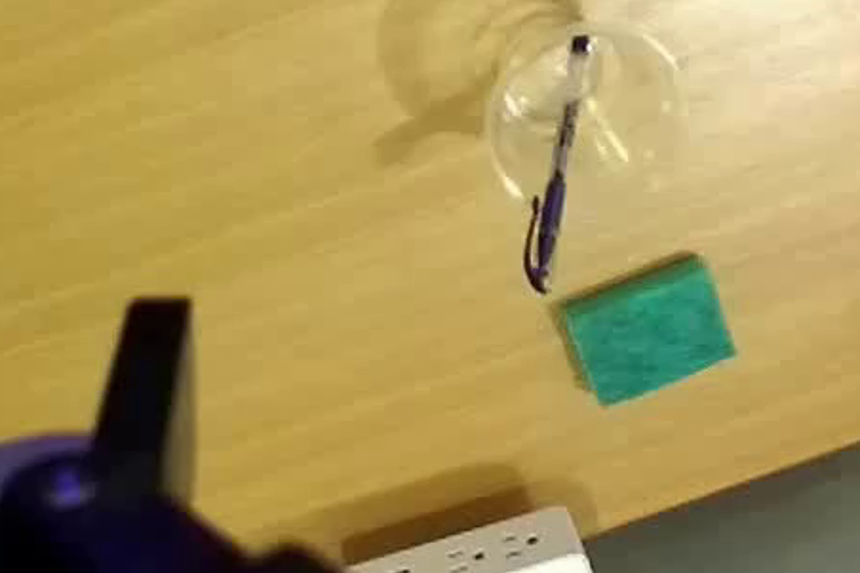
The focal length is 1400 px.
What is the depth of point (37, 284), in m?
0.737
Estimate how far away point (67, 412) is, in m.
0.772
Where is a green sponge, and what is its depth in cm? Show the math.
Position in the image: (644, 328)
Endpoints: (578, 359), (717, 302)
Size in pixels = √((717 − 578)² + (359 − 302)²) = 150 px
Actual size ≈ 8.2 cm
Distance from the camera = focal length × actual size / size in pixels = 1400 × 8.2 / 150 = 76.5 cm
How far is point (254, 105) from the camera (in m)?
0.704
